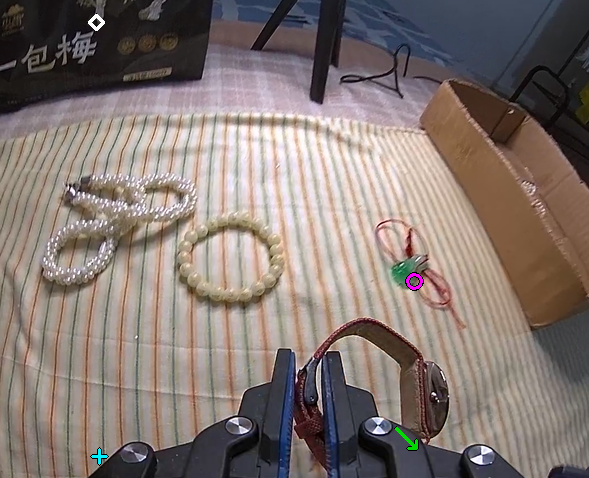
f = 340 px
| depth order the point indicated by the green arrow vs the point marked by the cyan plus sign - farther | The point marked by the cyan plus sign. |
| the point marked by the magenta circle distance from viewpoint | 21.3 centimetres. |
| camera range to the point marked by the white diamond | 21.4 centimetres. |
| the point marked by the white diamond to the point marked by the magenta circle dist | 33.7 centimetres. |
